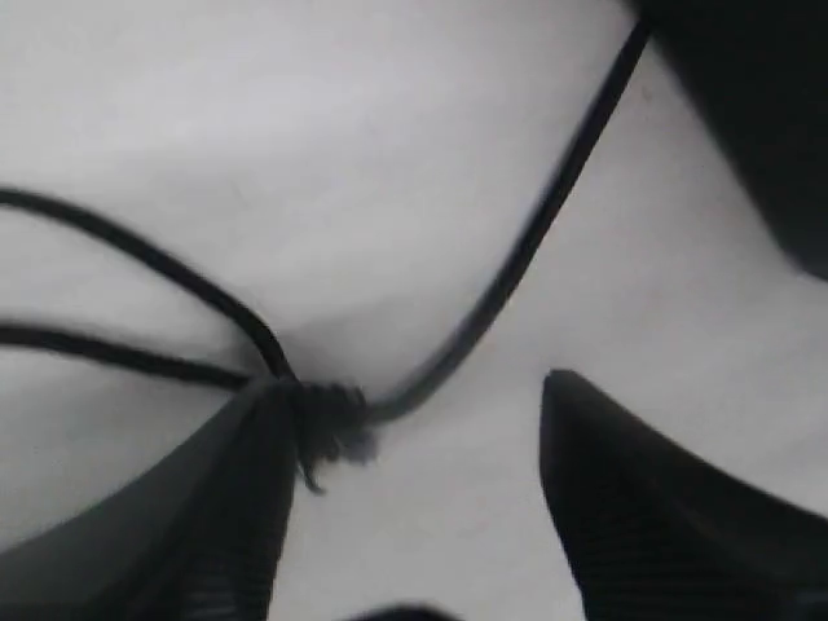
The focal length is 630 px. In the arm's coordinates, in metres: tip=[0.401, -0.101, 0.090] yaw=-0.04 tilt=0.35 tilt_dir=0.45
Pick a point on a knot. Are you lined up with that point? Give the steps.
Knot: pixel (329, 413)
Going straight down, the gripper lands at: (319, 316)
Gap right in the image ≈ 0.002 m
Gap up in the image ≈ -0.035 m
Image right, in the arm's axes = (cos(yaw), sin(yaw)) = (cos(-0.04), sin(-0.04)) = (0.999, -0.040)
Image up, in the arm's axes = (-sin(yaw), cos(yaw)) = (0.040, 0.999)
Move = gap right * image right + gap up * image up = 0.002 * (0.999, -0.040) + (-0.035) * (0.040, 0.999) = (0.001, -0.035) m
Target = tip + move = (0.401, -0.101) + (0.001, -0.035) = (0.402, -0.136) m
Length of the move = sqrt(0.001^2 + (-0.035)^2) = 0.035 m
Lined up (within 0.02 m)? 0.035 >= 0.02, so no
